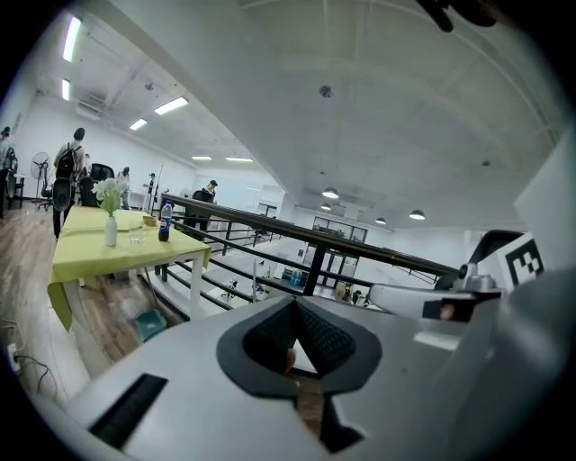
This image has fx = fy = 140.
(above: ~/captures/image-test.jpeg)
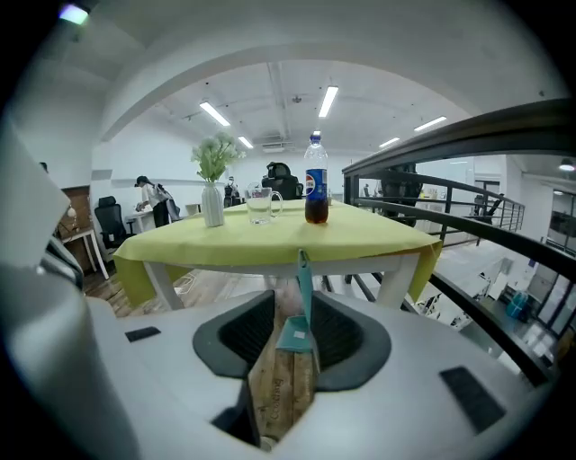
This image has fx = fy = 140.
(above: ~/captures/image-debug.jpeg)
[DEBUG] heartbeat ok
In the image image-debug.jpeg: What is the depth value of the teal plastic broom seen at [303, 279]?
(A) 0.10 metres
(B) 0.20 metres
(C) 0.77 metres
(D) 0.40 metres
(B)
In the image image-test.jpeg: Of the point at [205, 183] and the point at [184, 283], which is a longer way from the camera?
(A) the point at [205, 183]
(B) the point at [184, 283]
(A)
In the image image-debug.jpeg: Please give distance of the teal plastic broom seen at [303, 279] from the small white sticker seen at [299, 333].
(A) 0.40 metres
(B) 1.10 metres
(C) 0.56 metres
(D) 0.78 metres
(D)
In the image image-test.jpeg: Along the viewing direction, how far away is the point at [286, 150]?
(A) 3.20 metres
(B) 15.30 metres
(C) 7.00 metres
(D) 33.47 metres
(A)
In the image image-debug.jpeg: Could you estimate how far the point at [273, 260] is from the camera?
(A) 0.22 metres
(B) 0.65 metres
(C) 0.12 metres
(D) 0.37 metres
(A)
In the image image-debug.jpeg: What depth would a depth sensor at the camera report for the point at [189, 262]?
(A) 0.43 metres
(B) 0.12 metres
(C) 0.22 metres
(C)
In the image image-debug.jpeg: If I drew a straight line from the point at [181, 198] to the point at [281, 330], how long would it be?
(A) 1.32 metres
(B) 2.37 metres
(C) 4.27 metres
(C)
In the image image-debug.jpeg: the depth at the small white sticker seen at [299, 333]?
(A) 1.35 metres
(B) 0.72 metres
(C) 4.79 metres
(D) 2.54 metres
(B)
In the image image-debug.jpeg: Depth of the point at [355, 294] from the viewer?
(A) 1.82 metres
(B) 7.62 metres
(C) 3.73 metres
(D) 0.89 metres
(D)
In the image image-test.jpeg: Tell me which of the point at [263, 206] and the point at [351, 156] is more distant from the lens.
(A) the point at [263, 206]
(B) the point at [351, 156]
(A)
